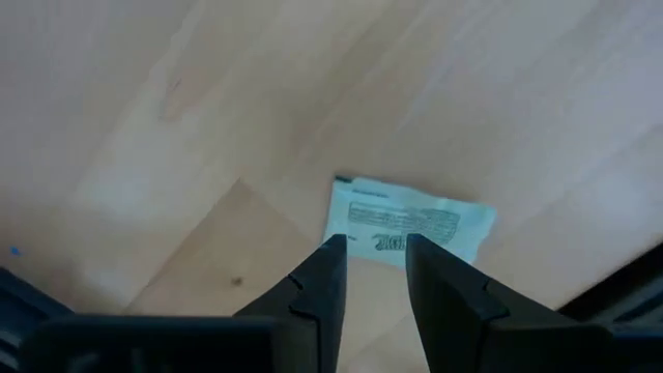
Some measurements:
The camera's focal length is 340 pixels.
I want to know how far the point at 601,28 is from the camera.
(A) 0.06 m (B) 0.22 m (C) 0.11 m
(C) 0.11 m
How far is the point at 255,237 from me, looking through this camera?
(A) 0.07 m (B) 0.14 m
(B) 0.14 m
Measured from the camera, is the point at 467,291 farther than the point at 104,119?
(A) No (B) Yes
(A) No
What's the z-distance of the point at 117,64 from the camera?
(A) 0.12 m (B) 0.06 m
(A) 0.12 m
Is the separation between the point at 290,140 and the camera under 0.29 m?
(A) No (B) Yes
(B) Yes
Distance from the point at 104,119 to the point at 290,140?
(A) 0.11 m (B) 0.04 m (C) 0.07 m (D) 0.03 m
(C) 0.07 m
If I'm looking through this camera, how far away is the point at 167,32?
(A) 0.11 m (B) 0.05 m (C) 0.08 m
(A) 0.11 m
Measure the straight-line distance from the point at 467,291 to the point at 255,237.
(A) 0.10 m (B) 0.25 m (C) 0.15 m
(A) 0.10 m
